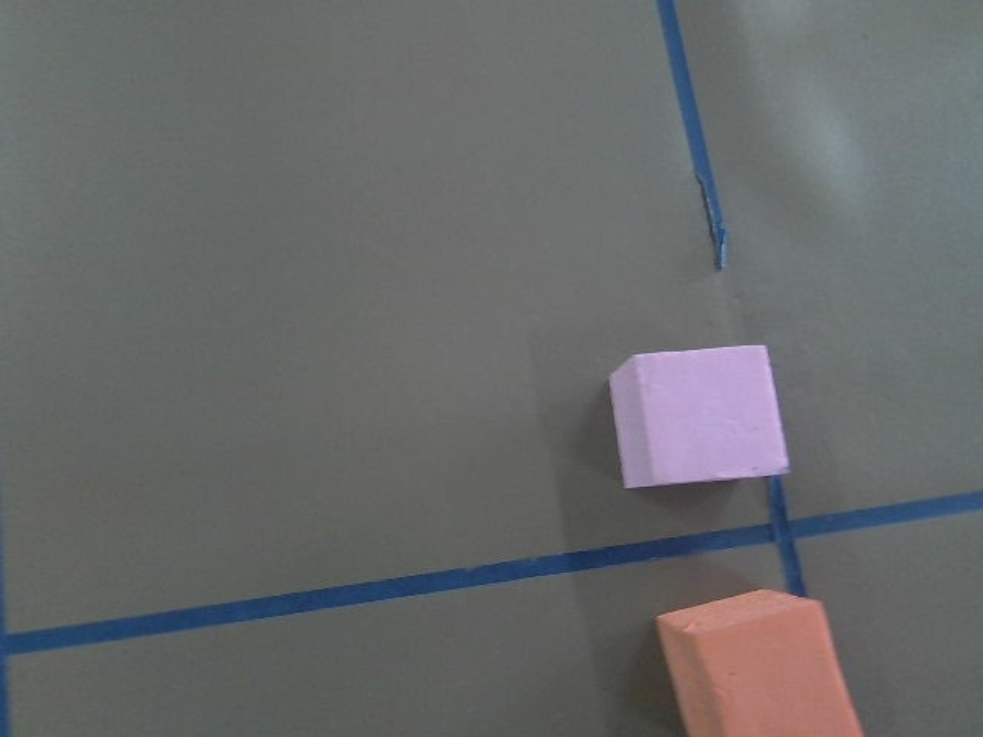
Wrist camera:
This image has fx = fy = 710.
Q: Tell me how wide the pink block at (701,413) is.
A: Approximately 3.2 inches.
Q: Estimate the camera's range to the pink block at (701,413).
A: Approximately 12.8 inches.
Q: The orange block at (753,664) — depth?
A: Approximately 11.9 inches.
